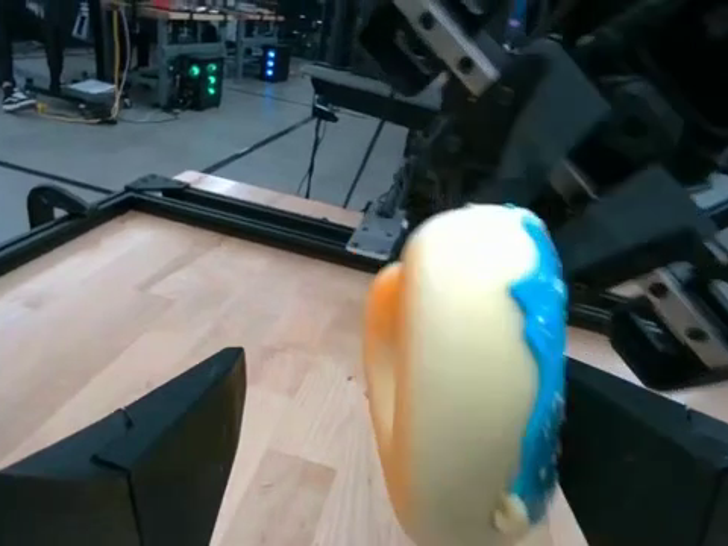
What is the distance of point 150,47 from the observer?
415.4cm

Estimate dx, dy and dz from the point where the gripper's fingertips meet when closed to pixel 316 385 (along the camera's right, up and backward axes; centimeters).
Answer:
(-4.2, -6.9, -27.7)

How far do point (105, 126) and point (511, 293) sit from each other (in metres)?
4.133

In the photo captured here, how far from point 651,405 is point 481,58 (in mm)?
122

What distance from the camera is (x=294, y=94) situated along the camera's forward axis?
209.94 inches

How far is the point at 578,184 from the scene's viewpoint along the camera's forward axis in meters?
0.154

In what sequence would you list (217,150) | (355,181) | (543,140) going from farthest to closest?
(217,150) → (355,181) → (543,140)

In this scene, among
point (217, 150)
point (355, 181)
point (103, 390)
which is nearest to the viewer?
point (103, 390)

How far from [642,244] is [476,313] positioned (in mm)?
90

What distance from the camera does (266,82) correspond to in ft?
18.176

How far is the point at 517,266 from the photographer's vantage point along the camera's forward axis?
0.080 meters

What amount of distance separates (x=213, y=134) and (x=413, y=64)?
158.92 inches

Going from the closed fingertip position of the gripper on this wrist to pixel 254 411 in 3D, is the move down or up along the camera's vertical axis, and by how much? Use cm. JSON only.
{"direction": "down", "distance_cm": 8.0}

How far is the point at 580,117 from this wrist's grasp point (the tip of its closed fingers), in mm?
93

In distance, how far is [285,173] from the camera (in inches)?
129.88

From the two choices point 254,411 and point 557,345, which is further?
point 254,411

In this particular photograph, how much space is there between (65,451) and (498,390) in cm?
6.2

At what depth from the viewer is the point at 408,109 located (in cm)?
90.1

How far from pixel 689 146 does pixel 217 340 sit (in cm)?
35.2

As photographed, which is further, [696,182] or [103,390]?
[103,390]

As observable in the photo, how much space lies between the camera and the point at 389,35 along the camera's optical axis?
181 millimetres

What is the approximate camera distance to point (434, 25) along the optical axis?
16.4 cm

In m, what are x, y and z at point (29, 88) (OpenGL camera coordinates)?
(-2.623, 1.446, -3.689)

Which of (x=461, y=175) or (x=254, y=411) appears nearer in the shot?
(x=461, y=175)

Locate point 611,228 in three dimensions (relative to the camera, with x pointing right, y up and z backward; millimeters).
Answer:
(71, 13, -144)

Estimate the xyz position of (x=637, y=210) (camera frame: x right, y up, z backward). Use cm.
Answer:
(7.8, 1.8, -14.3)

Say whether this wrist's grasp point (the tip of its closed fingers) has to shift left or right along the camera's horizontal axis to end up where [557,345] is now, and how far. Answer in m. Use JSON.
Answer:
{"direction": "right", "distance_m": 0.027}
